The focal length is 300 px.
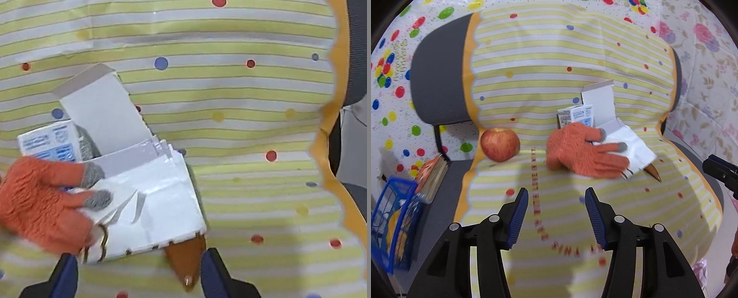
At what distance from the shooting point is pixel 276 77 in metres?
0.332

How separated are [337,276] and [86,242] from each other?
0.236 m

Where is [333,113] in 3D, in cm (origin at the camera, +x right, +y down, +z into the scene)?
(19.7, -5.1, 35.4)

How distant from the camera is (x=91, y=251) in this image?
0.831 ft

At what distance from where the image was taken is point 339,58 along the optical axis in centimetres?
31.4

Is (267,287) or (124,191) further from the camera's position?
(124,191)

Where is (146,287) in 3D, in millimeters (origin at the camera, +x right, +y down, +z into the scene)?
(-29, 116, 230)

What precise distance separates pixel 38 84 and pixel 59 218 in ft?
0.521

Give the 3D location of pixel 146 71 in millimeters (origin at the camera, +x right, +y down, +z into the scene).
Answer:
(-39, -87, 324)

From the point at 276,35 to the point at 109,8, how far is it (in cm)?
18.5

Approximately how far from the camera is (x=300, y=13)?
0.299m

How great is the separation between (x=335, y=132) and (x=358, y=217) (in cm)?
13.1

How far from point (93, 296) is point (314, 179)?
0.299 meters

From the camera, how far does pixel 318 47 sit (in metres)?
0.312

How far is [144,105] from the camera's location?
1.112 ft

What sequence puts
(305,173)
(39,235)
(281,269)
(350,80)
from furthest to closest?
(305,173) → (350,80) → (39,235) → (281,269)

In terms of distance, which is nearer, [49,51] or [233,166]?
[49,51]

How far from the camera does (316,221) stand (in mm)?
294

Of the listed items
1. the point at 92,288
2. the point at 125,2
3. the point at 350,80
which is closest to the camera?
the point at 92,288

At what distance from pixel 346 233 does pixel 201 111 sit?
21.3cm

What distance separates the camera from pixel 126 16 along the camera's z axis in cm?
30.0

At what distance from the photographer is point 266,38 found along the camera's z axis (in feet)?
1.024

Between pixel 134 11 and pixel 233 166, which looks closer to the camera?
pixel 134 11
